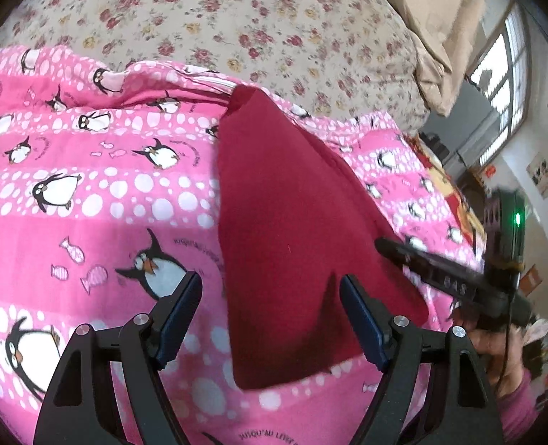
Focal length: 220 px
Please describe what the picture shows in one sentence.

A dark red piece of fabric lies on pink bedding printed with penguins, fish and pale dots, with black gripper fingers in the foreground and another black gripper at the right.

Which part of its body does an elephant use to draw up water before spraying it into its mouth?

An elephant uses its trunk to draw up water.

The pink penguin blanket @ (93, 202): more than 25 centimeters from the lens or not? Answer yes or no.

No.

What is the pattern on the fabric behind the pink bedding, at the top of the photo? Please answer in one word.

Floral

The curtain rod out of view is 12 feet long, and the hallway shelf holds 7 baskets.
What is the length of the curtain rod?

12 feet

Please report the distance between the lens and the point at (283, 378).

Looks like 10.8 centimeters.

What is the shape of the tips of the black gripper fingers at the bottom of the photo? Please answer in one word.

Rounded

